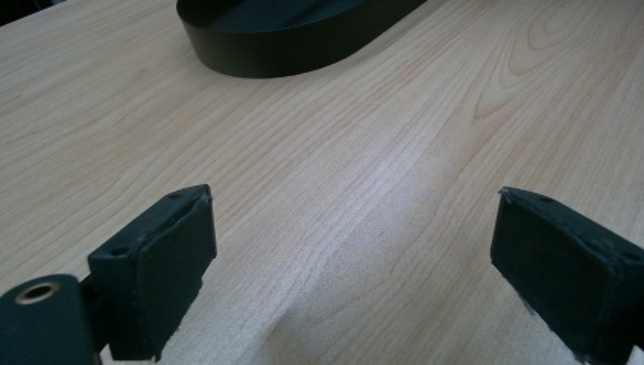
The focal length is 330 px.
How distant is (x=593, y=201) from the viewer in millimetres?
131

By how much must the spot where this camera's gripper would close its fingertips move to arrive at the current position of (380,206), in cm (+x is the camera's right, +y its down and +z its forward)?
(1.6, 0.4, 3.3)

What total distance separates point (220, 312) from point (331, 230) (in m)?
0.05

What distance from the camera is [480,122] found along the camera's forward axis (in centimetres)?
16.9

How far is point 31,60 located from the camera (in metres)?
0.29

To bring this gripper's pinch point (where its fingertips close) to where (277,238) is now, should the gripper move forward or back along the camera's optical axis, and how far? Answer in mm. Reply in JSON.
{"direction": "forward", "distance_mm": 30}

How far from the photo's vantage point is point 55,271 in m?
0.15

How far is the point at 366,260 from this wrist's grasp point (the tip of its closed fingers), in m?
0.03

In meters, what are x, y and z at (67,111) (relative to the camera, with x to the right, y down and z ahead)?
(-0.177, -0.049, 0.229)

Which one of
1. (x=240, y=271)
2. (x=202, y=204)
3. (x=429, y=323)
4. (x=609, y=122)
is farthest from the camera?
(x=609, y=122)

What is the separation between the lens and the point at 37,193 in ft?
0.59

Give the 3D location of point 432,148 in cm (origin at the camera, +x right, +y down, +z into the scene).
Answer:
(5.5, -1.7, 16.2)

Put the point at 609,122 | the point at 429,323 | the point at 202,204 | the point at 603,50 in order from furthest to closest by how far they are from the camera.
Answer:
the point at 603,50
the point at 609,122
the point at 429,323
the point at 202,204

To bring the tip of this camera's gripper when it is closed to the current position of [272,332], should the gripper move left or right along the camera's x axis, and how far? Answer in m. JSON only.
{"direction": "left", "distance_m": 0.028}

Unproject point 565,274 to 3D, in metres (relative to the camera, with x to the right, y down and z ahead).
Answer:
(0.051, 0.019, 0.068)

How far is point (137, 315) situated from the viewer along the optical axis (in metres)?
0.06

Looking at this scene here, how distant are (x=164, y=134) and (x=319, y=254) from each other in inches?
5.01

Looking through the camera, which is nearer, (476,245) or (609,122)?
(476,245)

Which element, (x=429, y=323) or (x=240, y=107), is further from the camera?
(x=240, y=107)

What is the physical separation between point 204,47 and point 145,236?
19.6 centimetres

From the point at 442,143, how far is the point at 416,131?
0.01 m

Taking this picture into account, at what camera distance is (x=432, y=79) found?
19.7 cm

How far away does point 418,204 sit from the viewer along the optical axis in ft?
0.47

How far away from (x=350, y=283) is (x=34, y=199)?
0.18 meters

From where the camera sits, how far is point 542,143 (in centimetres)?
15.4

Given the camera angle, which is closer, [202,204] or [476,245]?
[202,204]

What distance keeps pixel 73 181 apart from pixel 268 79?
129mm
